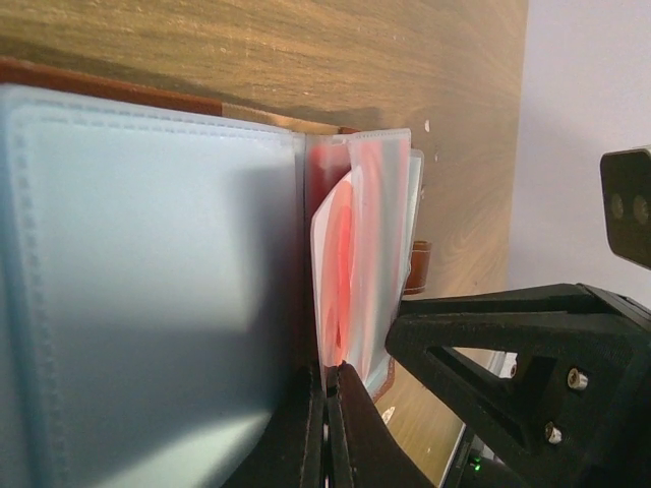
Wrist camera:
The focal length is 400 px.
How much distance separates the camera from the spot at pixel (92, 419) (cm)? 6.1
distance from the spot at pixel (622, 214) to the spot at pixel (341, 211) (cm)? 12.6
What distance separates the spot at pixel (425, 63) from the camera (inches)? 7.0
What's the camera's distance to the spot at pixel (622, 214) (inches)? 6.2
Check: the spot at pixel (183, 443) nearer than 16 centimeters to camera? yep
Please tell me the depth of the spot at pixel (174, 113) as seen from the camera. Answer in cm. 6.7
